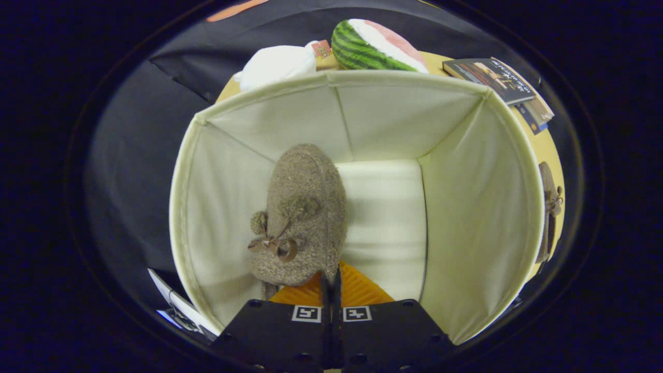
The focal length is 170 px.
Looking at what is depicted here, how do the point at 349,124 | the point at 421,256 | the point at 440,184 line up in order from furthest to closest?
the point at 421,256
the point at 440,184
the point at 349,124

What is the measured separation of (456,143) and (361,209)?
13.9 cm

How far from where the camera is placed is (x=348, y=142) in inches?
5.89

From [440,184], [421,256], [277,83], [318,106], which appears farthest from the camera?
[421,256]

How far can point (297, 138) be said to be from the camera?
0.136 metres

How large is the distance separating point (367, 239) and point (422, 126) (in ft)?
0.510

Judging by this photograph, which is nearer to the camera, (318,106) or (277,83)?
(277,83)

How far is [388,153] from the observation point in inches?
7.11

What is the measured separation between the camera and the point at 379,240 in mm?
193

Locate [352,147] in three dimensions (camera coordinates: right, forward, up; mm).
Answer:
(16, 162, 48)

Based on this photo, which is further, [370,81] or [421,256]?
[421,256]

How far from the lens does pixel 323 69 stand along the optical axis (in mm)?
293

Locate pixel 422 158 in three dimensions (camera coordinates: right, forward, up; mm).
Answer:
(111, 190, 46)

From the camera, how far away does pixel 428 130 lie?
0.390ft

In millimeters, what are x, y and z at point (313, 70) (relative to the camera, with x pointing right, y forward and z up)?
(-39, 212, 234)

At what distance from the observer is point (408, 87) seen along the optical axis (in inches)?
2.67

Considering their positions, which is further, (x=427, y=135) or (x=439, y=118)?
(x=427, y=135)

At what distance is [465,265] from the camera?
0.322 ft

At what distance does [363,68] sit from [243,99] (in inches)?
8.02

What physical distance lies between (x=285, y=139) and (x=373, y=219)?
0.144 meters

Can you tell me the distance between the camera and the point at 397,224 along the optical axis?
0.194 m

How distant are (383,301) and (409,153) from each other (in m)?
0.174
